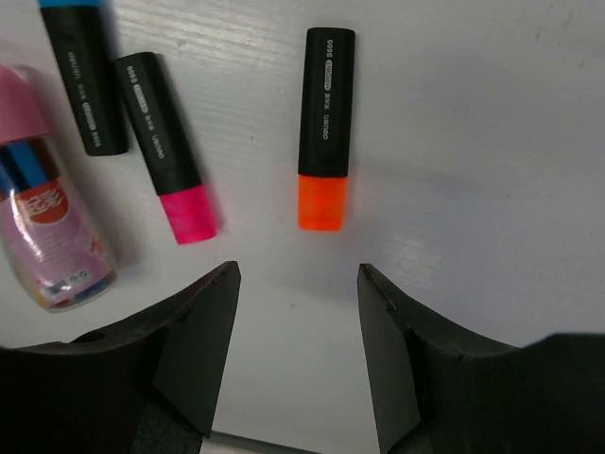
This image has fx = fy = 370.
Prompt: What's the distance from my viewpoint to the pink bottle seen at 52,237, in m? Answer in JSON.
Response: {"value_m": 0.195}

Prompt: Is pixel 164,128 at less than 0.1 metres from the camera? Answer in JSON.
Response: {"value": false}

Prompt: Please identify which of pixel 454,78 and pixel 465,237 is nearest the camera. Answer in JSON.
Response: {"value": "pixel 454,78"}

Prompt: distance camera pixel 495,65
[m] Answer in JSON.
Response: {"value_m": 0.189}

